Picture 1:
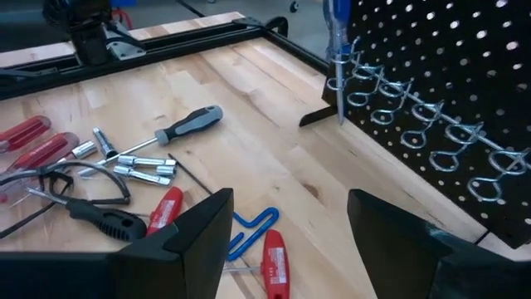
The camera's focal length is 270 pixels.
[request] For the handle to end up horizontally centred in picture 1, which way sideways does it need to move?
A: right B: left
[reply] A
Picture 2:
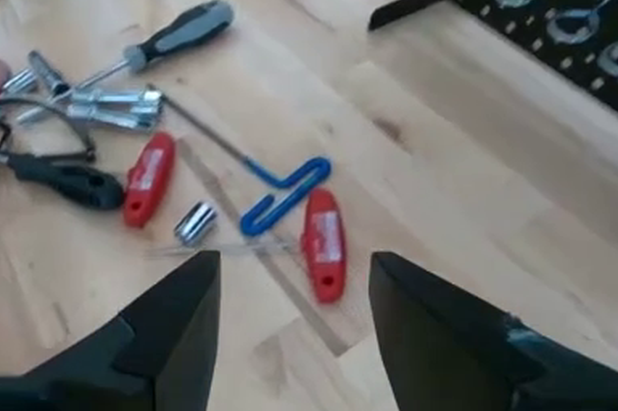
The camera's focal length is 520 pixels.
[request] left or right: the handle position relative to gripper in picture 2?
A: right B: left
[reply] B
